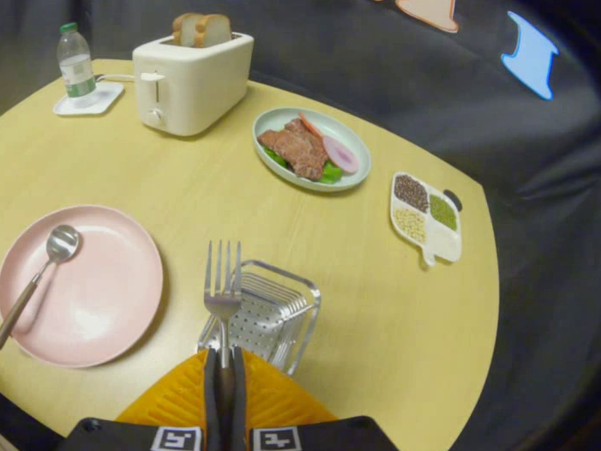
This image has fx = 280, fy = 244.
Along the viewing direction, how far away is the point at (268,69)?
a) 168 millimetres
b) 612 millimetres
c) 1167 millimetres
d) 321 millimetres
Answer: b)
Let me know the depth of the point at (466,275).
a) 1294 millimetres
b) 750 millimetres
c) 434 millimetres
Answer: c)
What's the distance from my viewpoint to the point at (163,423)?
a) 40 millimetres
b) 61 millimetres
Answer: b)
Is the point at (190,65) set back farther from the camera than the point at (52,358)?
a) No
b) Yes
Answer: b)
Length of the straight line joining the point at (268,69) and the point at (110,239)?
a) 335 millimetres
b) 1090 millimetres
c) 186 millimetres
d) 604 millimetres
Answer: d)
